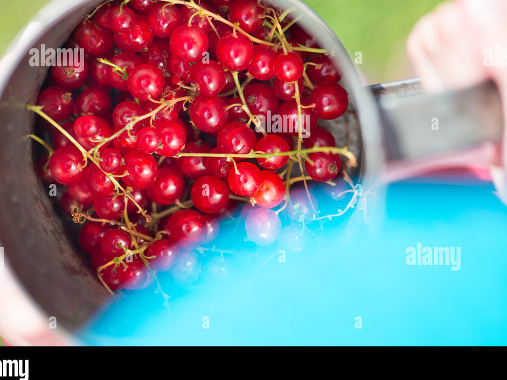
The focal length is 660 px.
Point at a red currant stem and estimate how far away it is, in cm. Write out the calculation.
Pixel: (283, 154)
Edge pixels: (171, 157), (351, 154)
Apparent span = √((351 - 171)² + (157 - 154)²) = 180 px
Physical span ≈ 4.7 cm
Distance from the camera = focal length × physical span / apparent span = 660 × 4.7 / 180 = 17.2 cm
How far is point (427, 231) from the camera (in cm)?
25.9
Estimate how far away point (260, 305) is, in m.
0.22
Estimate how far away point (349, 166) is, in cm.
21.0
